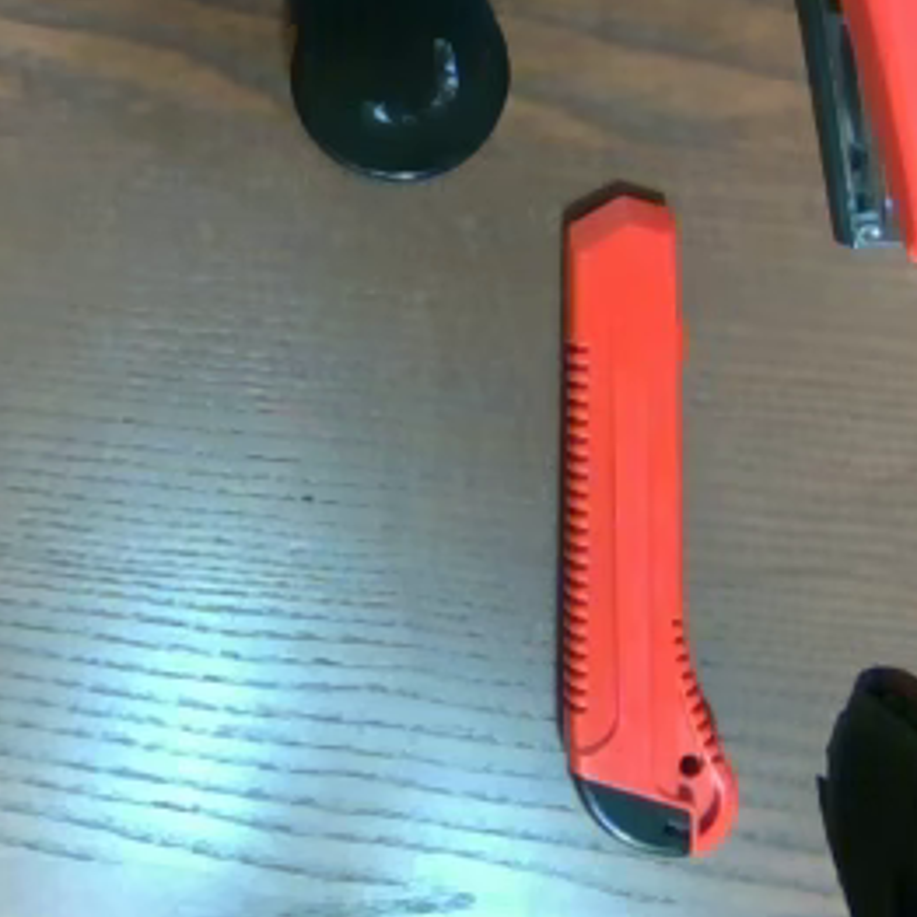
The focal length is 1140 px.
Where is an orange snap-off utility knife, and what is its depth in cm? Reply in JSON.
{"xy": [652, 771], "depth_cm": 25.4}
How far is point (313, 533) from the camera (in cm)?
26.7
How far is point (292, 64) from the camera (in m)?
0.248
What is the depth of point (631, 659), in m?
0.253
